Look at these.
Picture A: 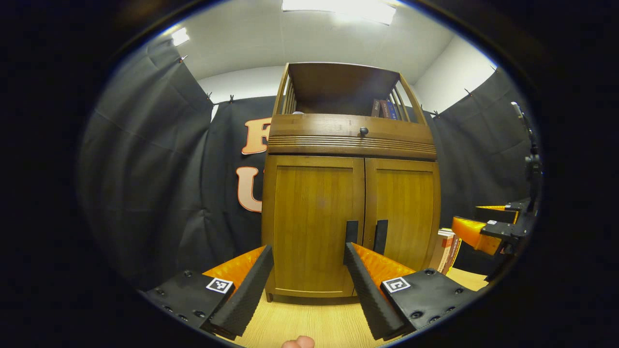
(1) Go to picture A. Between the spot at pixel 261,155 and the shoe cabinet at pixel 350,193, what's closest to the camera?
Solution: the shoe cabinet at pixel 350,193
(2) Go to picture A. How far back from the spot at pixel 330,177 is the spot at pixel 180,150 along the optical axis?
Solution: 29.0 cm
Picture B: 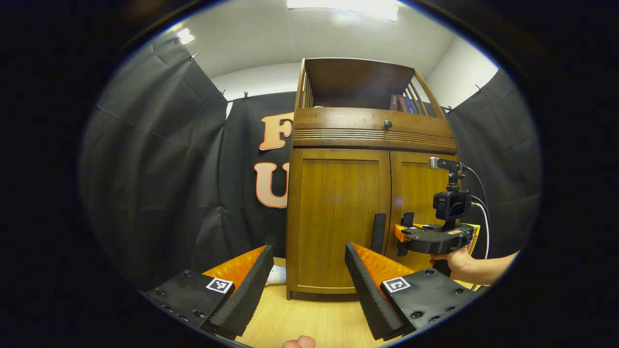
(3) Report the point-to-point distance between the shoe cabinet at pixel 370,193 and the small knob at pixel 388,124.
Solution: 23.5 cm
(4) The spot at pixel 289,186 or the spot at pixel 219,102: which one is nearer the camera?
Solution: the spot at pixel 289,186
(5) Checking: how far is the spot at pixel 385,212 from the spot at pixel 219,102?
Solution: 136.4 cm
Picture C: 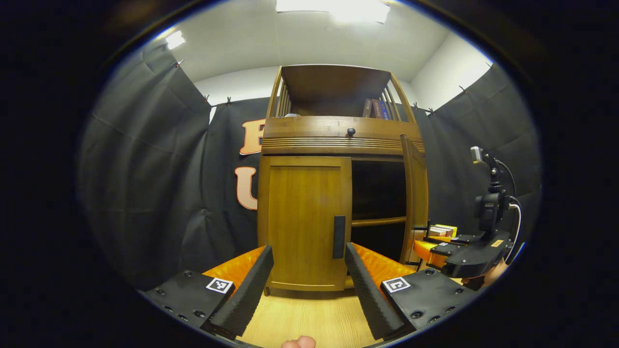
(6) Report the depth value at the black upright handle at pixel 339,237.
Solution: 38.2 cm
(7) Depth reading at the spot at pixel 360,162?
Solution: 54.4 cm
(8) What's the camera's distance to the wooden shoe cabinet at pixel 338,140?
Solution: 46.5 cm
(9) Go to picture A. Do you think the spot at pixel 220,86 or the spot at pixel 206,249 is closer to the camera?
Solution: the spot at pixel 206,249
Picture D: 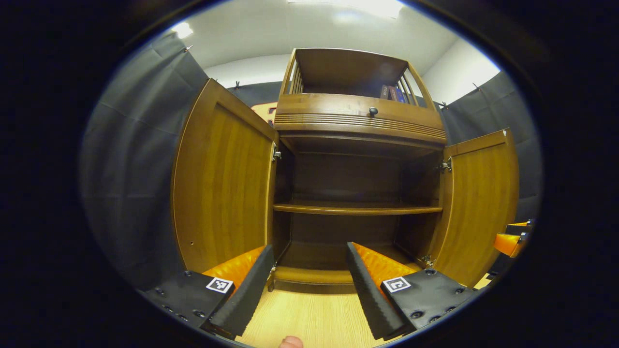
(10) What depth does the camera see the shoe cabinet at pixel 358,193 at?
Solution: 72.9 cm
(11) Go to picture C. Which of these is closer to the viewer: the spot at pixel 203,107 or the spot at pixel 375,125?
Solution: the spot at pixel 375,125
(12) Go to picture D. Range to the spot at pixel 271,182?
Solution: 40.6 cm
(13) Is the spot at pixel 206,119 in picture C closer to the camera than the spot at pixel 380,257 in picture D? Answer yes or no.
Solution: no
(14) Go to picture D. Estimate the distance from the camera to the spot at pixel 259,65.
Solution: 157.4 cm
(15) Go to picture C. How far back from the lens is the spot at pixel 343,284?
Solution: 39.1 cm
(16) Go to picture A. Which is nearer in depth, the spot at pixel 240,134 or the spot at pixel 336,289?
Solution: the spot at pixel 336,289
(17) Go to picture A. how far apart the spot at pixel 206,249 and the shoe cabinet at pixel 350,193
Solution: 100.0 cm
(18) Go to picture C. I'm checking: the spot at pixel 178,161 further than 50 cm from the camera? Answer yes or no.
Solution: yes
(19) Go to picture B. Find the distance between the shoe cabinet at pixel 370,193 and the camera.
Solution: 38.8 cm
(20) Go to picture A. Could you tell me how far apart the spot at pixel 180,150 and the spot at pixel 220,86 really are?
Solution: 202.8 cm
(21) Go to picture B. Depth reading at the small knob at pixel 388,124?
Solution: 38.7 cm
